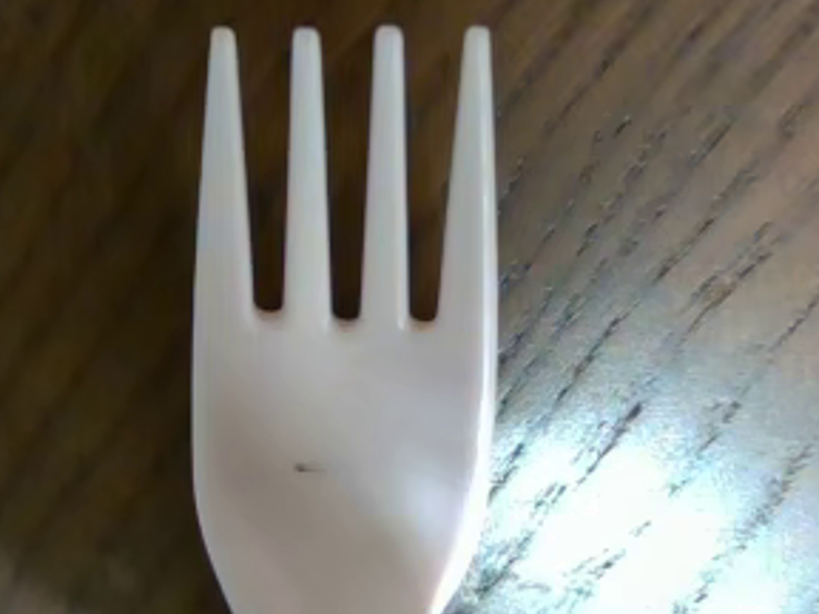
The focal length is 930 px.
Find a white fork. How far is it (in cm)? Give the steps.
Location: (342, 405)
Opposite edges: (194, 463), (484, 463)
Size in pixels = 484 - 194 = 290 px
Real size: about 2.5 cm
Depth = focal length * real size / size in pixels = 930 * 2.5 / 290 = 8.0 cm
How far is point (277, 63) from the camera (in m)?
0.070
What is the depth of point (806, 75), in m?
0.070
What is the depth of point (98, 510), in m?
0.087
